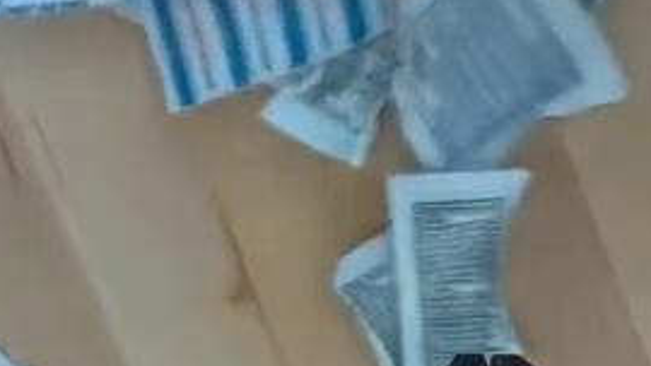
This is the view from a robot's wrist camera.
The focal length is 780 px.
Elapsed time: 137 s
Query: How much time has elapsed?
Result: 137 s
Query: For this image, determine the depth of the surface at column 326, row 355.
Result: The distance between the lens and the surface at column 326, row 355 is 20.4 cm.
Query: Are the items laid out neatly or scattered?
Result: Scattered, some overlapping
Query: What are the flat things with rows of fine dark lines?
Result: Small printed packets
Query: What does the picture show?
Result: Several small grey and white packets and a blue-striped white item lie on a light wooden surface.
Query: How far is the surface at column 261, row 208 away from the grey printed packet at column 447, row 280?
Result: Going straight from the surface at column 261, row 208 to the grey printed packet at column 447, row 280 covers 5.2 cm.
Query: Camera-to-surface at column 92, row 311 range?
Result: The range from the camera to the surface at column 92, row 311 is 22.6 cm.
Query: Estimate depth: the grey printed packet at column 447, row 280.
Result: The grey printed packet at column 447, row 280 has a depth from the camera of 18.6 cm.
